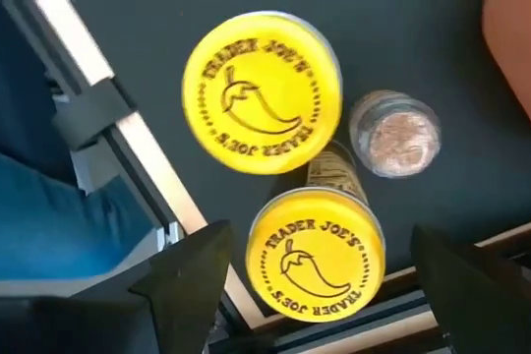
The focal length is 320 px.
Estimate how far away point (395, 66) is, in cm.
18.6
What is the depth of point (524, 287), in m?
0.063
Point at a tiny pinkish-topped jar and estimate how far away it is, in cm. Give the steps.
Location: (396, 133)
Opposite edges: (350, 137), (440, 129)
Size in pixels = sqrt((440 - 350)^2 + (137 - 129)^2) = 90 px
Actual size: about 4.2 cm
Distance = focal length * actual size / size in pixels = 320 * 4.2 / 90 = 14.9 cm
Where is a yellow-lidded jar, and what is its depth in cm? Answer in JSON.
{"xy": [316, 255], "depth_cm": 10.7}
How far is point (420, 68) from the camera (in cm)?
18.5
